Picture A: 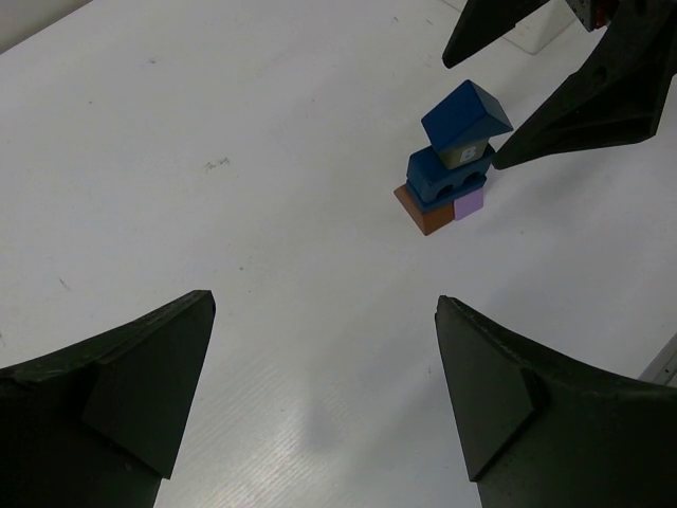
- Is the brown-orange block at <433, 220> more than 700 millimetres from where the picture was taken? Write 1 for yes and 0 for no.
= 0
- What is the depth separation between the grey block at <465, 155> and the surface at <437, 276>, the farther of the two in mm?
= 55
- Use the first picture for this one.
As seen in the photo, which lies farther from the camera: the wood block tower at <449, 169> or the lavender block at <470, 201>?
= lavender block
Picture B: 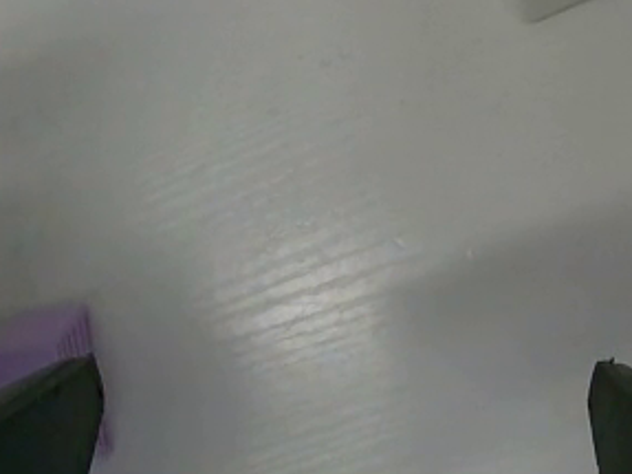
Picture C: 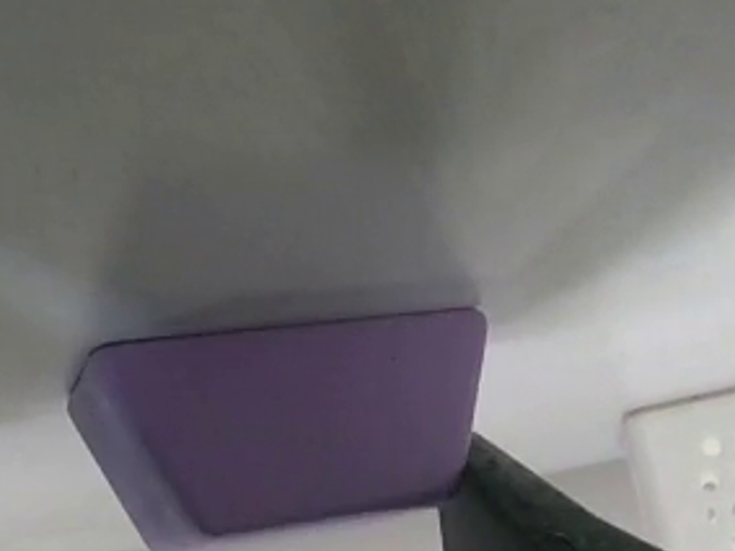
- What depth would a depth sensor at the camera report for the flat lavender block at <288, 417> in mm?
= 119
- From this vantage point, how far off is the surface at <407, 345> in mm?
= 128
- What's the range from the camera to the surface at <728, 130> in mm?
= 92
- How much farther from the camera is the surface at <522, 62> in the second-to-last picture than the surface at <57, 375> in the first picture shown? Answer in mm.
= 190
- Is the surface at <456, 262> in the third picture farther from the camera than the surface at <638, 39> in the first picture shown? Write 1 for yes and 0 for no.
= 0
